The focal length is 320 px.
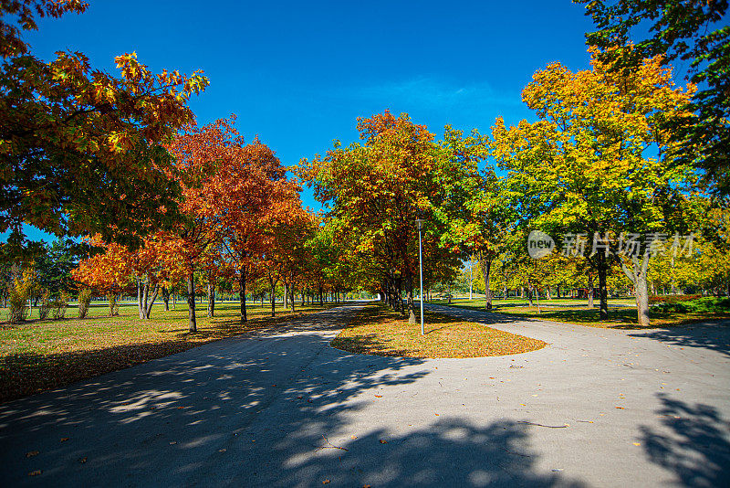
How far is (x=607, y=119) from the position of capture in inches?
676

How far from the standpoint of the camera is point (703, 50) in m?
8.08

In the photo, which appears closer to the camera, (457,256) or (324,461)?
(324,461)

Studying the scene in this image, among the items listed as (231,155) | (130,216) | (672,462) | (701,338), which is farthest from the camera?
(231,155)

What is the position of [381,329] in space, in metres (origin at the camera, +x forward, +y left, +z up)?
(16.28, -0.85, -4.30)

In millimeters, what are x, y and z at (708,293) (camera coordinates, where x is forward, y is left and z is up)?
(58562, -62224, -9007)

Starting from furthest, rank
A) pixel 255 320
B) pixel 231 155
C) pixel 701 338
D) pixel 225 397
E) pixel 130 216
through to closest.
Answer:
pixel 255 320, pixel 231 155, pixel 701 338, pixel 130 216, pixel 225 397

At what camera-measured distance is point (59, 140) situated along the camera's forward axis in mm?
5301

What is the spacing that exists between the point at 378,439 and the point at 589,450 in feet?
8.30

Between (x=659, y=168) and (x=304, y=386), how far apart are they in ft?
64.9

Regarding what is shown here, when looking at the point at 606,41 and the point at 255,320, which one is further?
the point at 255,320

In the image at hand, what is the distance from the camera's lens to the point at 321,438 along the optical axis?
4.29 metres

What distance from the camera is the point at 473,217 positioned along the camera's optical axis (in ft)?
54.0

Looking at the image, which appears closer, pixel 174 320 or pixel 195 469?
pixel 195 469

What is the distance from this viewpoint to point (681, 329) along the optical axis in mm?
14734

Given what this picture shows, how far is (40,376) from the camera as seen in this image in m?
7.61

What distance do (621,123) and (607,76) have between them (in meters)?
2.57

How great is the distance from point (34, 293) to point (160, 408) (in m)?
27.4

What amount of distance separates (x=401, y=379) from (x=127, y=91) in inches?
322

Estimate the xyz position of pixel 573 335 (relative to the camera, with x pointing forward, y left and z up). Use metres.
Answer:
(13.59, -8.77, -3.86)

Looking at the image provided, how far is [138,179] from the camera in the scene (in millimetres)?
7195

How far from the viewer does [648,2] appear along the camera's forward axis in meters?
8.47

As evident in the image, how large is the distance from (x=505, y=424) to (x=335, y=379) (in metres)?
3.84
